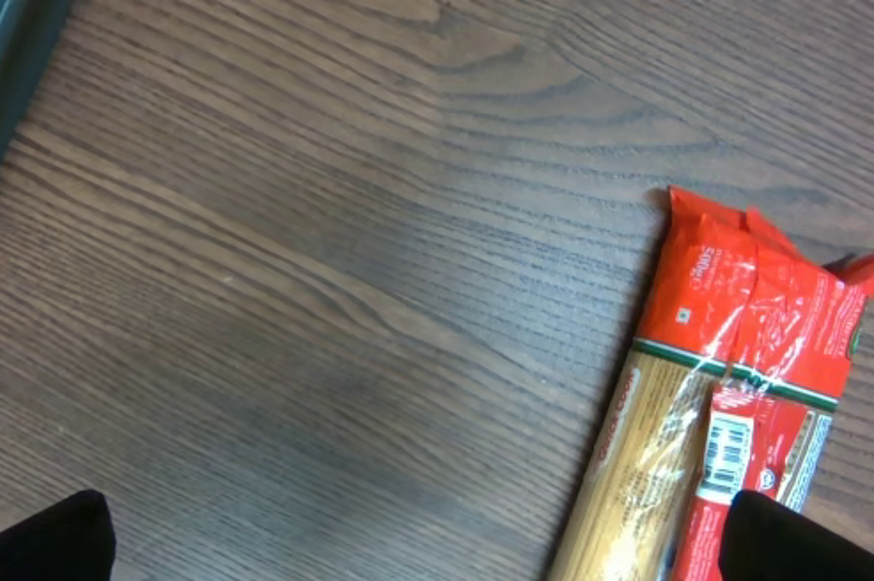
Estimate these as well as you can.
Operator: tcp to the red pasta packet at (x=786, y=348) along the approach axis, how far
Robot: Roughly 0.118 meters.
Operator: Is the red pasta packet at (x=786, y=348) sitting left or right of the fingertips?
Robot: Right.
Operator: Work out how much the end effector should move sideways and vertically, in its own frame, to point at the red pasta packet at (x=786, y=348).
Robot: Right by 0.142 meters / down by 0.031 meters.
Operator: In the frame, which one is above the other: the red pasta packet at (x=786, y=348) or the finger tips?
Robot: The red pasta packet at (x=786, y=348).
